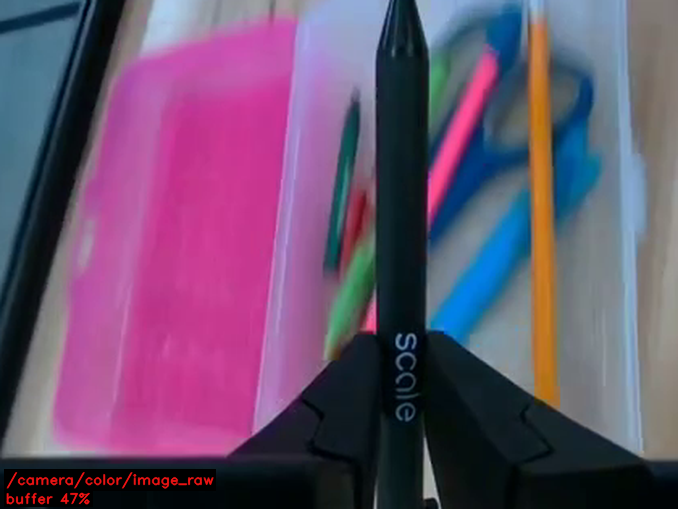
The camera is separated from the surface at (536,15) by 20 cm.
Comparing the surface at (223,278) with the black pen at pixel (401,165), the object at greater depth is the surface at (223,278).
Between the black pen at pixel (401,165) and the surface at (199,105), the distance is 25 cm.
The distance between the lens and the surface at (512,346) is 19 cm.
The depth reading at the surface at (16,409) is 34 cm.
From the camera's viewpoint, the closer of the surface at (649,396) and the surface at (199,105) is the surface at (649,396).
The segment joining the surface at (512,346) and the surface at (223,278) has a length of 15 cm.
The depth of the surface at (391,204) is 9 cm.
